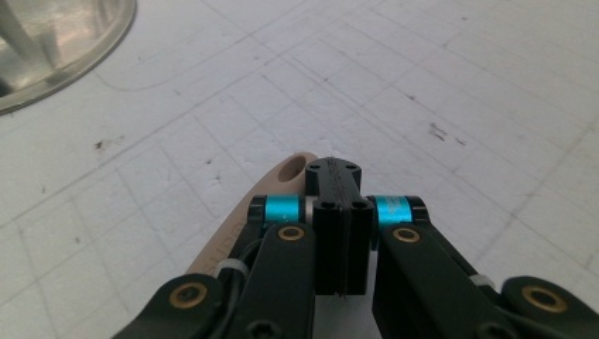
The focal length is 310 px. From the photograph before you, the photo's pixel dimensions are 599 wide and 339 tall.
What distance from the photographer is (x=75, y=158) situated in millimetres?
131

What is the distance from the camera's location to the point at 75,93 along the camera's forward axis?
153mm

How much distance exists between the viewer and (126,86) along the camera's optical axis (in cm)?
15.4

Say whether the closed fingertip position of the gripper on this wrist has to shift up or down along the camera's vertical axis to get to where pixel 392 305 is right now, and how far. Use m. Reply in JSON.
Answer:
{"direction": "down", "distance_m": 0.021}

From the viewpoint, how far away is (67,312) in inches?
3.82

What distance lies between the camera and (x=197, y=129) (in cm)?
13.5

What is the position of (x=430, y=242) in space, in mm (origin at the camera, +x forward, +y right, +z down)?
(63, 27, 15)

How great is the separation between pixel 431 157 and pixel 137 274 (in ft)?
0.377

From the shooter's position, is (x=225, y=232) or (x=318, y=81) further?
(x=318, y=81)

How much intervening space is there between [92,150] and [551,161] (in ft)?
0.614

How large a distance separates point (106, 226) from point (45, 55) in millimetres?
114

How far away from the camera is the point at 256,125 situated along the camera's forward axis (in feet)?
0.441

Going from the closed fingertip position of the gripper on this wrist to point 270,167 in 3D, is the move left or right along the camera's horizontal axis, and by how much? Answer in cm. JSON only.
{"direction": "left", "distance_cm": 2.2}

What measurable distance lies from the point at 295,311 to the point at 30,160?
0.480ft

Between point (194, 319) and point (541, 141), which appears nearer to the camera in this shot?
point (194, 319)

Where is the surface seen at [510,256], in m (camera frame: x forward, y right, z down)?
(0.098, 0.069, 0.028)

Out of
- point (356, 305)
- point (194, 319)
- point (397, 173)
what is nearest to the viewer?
point (194, 319)

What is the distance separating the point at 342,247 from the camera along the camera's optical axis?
0.234 feet

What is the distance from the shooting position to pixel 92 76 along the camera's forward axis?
15.9cm

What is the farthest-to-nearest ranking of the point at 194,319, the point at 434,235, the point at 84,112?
the point at 84,112
the point at 434,235
the point at 194,319

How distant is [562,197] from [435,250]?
82 mm

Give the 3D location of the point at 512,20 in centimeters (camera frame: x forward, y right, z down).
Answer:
(16.3, 11.5, -7.9)

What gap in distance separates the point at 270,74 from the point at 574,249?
0.137 metres

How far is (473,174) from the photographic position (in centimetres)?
11.5

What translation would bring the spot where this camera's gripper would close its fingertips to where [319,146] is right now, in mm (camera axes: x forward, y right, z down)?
(14, -2, -16)

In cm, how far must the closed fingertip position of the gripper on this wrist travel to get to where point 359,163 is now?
1.8

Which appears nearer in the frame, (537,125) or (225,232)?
(225,232)
